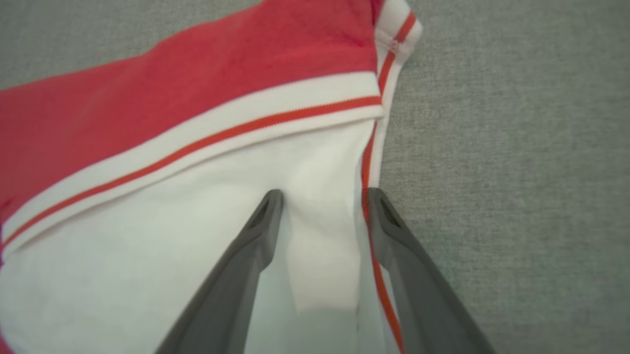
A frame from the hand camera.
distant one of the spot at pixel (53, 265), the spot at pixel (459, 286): The spot at pixel (53, 265).
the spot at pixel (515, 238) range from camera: 9cm.
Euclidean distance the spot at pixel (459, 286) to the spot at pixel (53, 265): 19cm.
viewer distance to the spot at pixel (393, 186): 9cm.
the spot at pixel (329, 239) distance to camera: 10cm.
